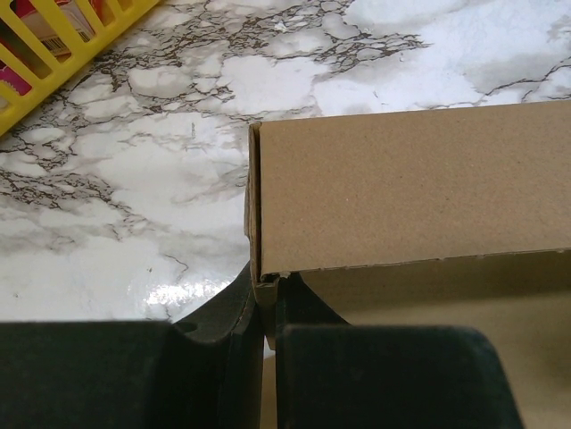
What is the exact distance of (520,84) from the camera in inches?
7.96

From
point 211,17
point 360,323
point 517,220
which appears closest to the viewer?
point 517,220

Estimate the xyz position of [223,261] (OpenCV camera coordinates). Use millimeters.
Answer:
(-34, 22, 183)

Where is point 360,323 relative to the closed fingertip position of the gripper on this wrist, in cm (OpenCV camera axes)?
(4.1, 3.1, 1.7)

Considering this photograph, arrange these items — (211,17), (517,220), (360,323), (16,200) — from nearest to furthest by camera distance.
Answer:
1. (517,220)
2. (360,323)
3. (16,200)
4. (211,17)

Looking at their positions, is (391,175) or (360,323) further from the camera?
(360,323)

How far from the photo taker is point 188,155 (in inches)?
7.88

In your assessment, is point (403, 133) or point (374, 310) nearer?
point (403, 133)

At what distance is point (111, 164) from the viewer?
0.659ft

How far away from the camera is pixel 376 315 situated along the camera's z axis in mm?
168

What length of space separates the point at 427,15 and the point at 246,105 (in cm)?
12.9

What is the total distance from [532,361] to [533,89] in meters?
0.150

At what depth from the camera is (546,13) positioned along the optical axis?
21.4 centimetres

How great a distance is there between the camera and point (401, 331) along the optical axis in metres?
0.033

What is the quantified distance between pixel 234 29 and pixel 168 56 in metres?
0.045

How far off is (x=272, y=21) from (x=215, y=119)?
0.253 feet

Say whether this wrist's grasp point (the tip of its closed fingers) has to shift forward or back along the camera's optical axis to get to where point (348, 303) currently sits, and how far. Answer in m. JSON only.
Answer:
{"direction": "forward", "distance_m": 0.021}

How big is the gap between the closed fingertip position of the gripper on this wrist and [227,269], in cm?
4.1

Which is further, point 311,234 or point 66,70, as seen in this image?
point 66,70

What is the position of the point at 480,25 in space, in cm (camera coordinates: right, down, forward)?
(12.0, -12.0, 21.4)

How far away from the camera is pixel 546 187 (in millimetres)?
83

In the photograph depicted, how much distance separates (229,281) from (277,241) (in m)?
0.105

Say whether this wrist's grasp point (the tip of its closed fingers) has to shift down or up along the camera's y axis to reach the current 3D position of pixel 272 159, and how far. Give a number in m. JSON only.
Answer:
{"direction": "up", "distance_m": 0.035}

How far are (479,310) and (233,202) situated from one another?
137mm

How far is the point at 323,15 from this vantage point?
0.728 feet

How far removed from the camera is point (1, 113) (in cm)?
19.0

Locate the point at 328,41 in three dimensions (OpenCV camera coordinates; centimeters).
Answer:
(2.5, -11.0, 21.6)
